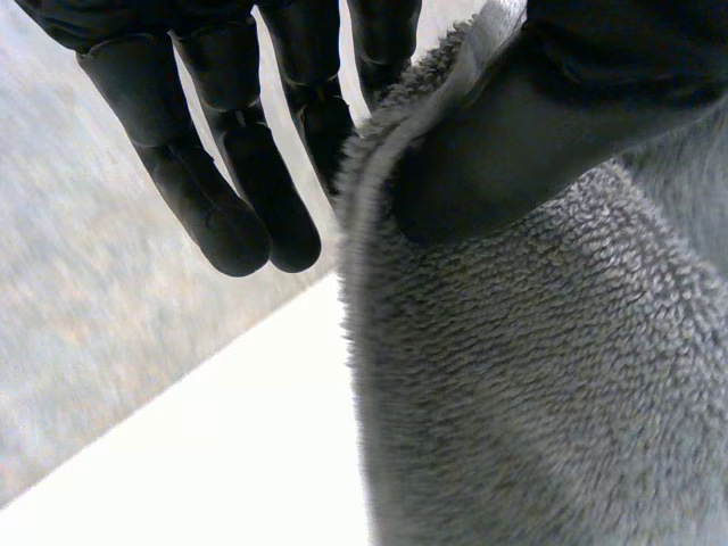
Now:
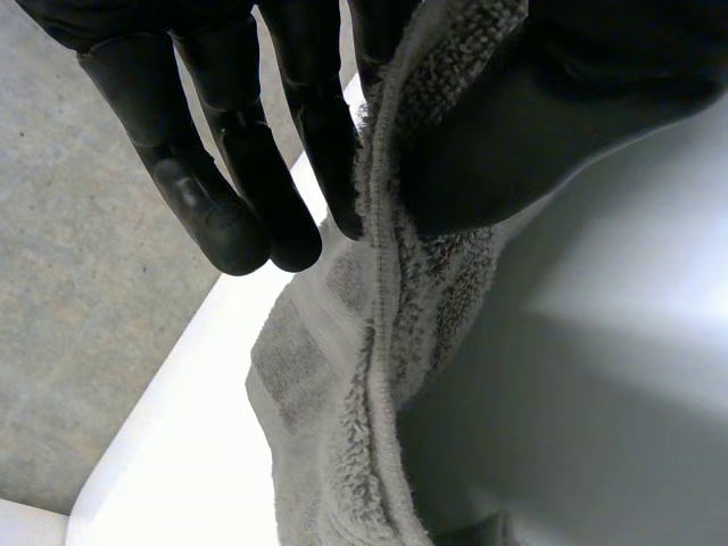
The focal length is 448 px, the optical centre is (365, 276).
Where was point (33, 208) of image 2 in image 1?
[85, 223]
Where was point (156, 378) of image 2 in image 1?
[122, 428]
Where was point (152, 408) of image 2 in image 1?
[105, 467]
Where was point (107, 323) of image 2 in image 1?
[100, 355]
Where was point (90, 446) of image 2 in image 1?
[19, 476]
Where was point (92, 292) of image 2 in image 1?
[100, 321]
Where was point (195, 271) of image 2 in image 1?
[207, 333]
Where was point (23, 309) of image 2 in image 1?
[26, 315]
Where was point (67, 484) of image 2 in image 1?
out of view
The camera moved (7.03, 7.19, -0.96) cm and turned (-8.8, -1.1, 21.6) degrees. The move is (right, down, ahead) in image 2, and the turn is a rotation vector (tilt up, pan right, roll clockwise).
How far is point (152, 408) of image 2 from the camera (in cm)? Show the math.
In image 1: (105, 467)
Lens distortion: small
With the camera's turn undone = (105, 467) rotated by (8.8, 1.1, -21.6) degrees = (202, 463)
Disparity in y = 463 − 408 = 55 px
Pixels from centre = 463 − 276 = 187 px
Depth = (focal length × move down − pixels from centre × move ahead) ÷ disparity = (448 × 7.19 − 187 × (-0.96)) ÷ 55 = (3221.12 − (-179.52)) ÷ 55 = 3400.64 ÷ 55 = 61.8 cm
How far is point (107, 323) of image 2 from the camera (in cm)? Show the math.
In image 1: (100, 355)
Lens distortion: small
With the camera's turn undone = (100, 355) rotated by (8.8, 1.1, -21.6) degrees = (152, 373)
Disparity in y = 373 − 323 = 50 px
Pixels from centre = 373 − 276 = 97 px
Depth = (focal length × move down − pixels from centre × move ahead) ÷ disparity = (448 × 7.19 − 97 × (-0.96)) ÷ 50 = (3221.12 − (-93.12)) ÷ 50 = 3314.24 ÷ 50 = 66.3 cm
